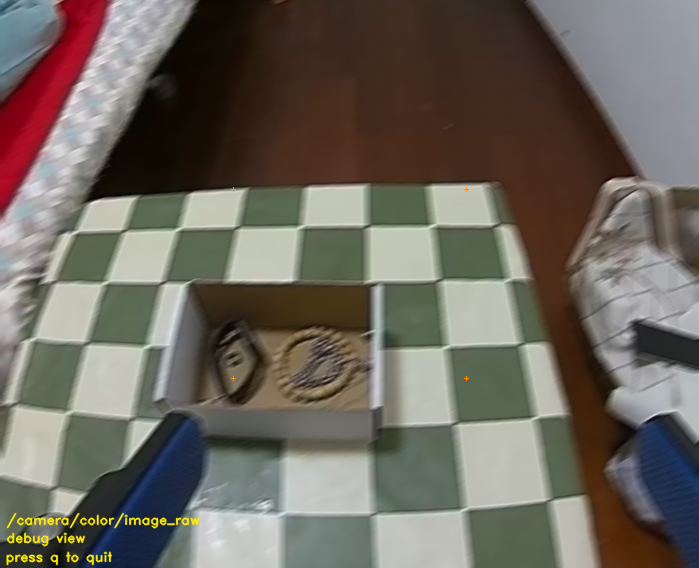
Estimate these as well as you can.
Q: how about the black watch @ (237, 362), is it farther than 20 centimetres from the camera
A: yes
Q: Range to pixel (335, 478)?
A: ~42.5 centimetres
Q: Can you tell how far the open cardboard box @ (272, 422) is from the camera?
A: ~41.4 centimetres
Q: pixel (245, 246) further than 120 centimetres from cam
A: no
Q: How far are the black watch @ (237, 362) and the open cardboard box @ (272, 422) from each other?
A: ~9.8 centimetres
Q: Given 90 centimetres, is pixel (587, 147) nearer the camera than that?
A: no
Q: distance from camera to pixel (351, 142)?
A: ~141.1 centimetres
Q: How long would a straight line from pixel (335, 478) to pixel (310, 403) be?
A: ~7.4 centimetres
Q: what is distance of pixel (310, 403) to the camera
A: ~46.6 centimetres
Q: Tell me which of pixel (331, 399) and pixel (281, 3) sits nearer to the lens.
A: pixel (331, 399)
